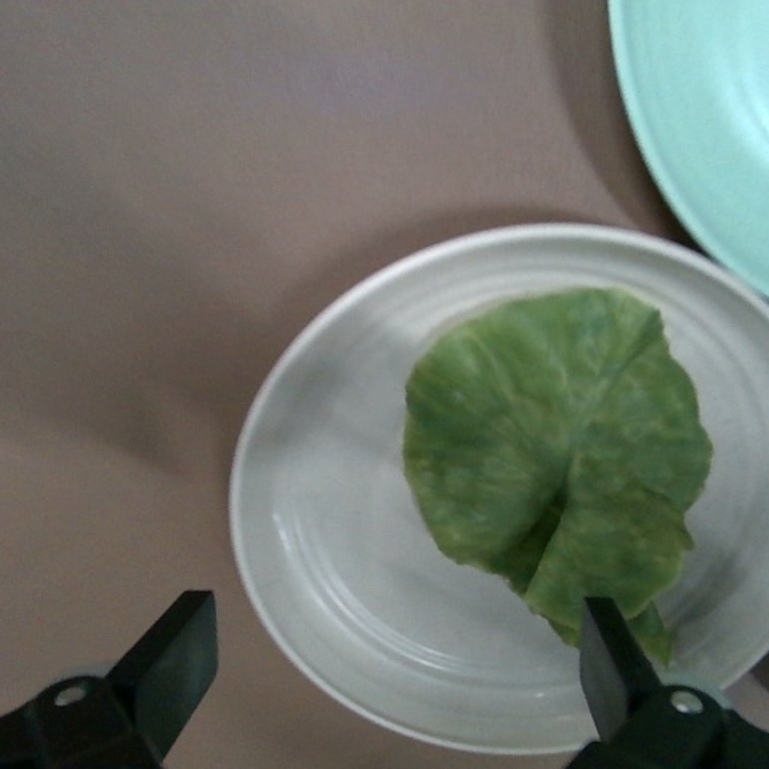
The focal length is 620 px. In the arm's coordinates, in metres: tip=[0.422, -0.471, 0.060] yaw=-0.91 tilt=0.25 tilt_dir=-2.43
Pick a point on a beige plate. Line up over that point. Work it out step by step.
Beige plate: pixel (322, 529)
Going straight down, the gripper lands at: (407, 504)
Gap right in the picture ≈ -0.030 m
Gap up in the picture ≈ -0.008 m
Picture right, in the arm's axes = (cos(yaw), sin(yaw)) = (cos(-0.91), sin(-0.91)) = (0.614, -0.790)
Picture up, in the arm's axes = (-sin(yaw), cos(yaw)) = (0.790, 0.614)
Move = gap right · picture right + gap up · picture up = -0.030 · (0.614, -0.790) + (-0.008) · (0.790, 0.614) = (-0.025, 0.019) m
Goal = tip + move = (0.422, -0.471) + (-0.025, 0.019) = (0.397, -0.452) m
Length of the move = √((-0.025)² + 0.019²) = 0.031 m
Lined up before the move (within 0.02 m)? 0.031 ≥ 0.02, so no
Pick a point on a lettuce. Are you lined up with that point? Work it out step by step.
Lettuce: pixel (563, 442)
Going straight down, the gripper lands at: (407, 504)
Gap right in the picture ≈ 0.052 m
Gap up in the picture ≈ 0.028 m
Picture right, in the arm's axes = (cos(yaw), sin(yaw)) = (cos(-0.91), sin(-0.91)) = (0.614, -0.790)
Picture up, in the arm's axes = (-sin(yaw), cos(yaw)) = (0.790, 0.614)
Move = gap right · picture right + gap up · picture up = 0.052 · (0.614, -0.790) + 0.028 · (0.790, 0.614) = (0.054, -0.024) m
Goal = tip + move = (0.422, -0.471) + (0.054, -0.024) = (0.476, -0.495) m
Length of the move = √(0.054² + (-0.024)²) = 0.059 m
Lined up (within 0.02 m)? 0.059 ≥ 0.02, so no
